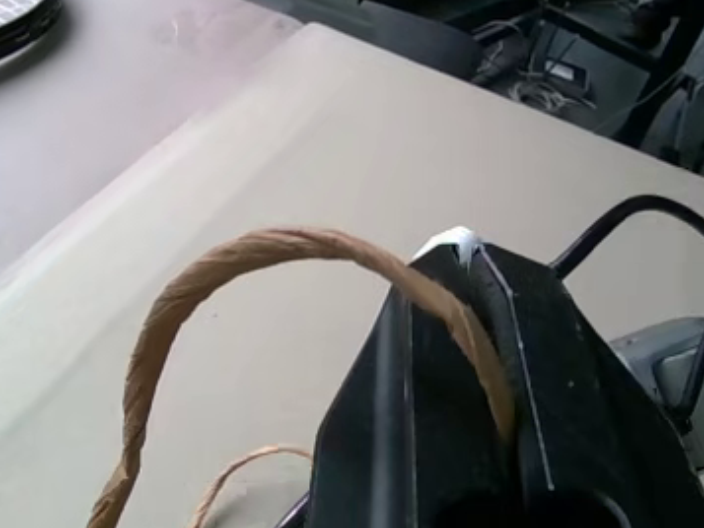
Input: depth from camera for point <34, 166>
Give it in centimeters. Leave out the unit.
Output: 42.2
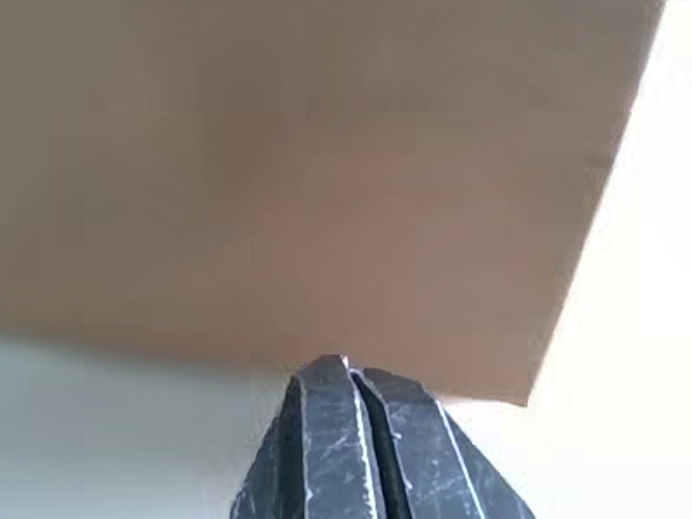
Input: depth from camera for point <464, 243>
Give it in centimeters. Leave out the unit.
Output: 11.7
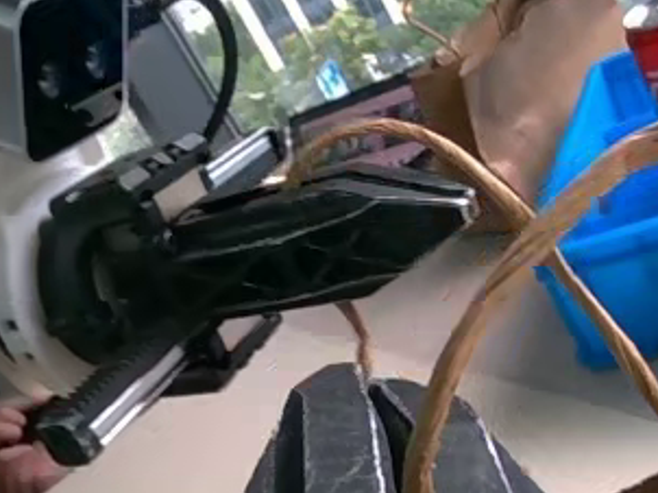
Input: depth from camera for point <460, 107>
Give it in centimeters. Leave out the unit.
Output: 65.0
